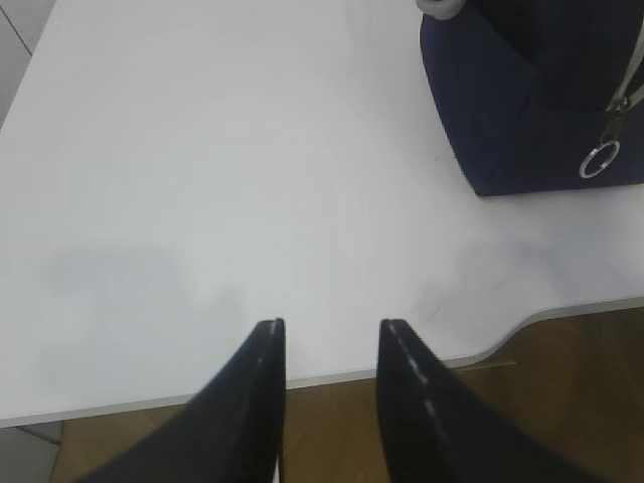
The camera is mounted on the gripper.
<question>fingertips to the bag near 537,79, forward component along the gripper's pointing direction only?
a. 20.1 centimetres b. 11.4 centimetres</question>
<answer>a</answer>
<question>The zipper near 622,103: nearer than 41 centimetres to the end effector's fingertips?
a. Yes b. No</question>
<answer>a</answer>
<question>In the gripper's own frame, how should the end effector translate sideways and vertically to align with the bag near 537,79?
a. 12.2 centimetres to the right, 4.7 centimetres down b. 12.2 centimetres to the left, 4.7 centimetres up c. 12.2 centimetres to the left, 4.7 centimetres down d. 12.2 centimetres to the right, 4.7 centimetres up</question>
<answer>d</answer>
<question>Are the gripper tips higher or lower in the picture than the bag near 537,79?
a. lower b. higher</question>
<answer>a</answer>
